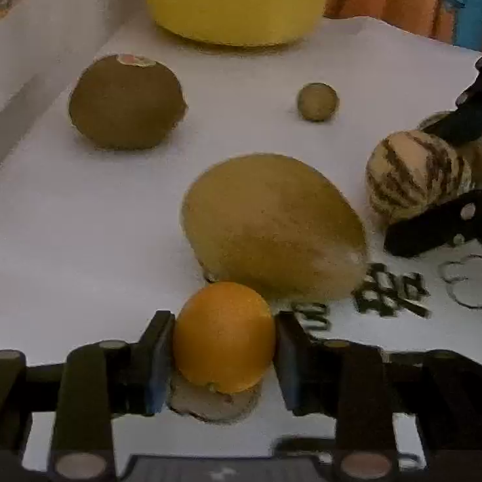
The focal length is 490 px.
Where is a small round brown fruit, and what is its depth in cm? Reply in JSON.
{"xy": [318, 101], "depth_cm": 31.0}
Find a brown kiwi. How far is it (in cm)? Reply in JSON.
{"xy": [126, 102], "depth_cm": 25.1}
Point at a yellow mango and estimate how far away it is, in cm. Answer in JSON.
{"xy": [272, 227], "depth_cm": 16.3}
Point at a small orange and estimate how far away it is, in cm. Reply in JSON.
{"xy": [222, 335], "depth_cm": 13.6}
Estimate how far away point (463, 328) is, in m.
0.18
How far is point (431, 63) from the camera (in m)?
0.45
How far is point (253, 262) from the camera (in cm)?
16.3
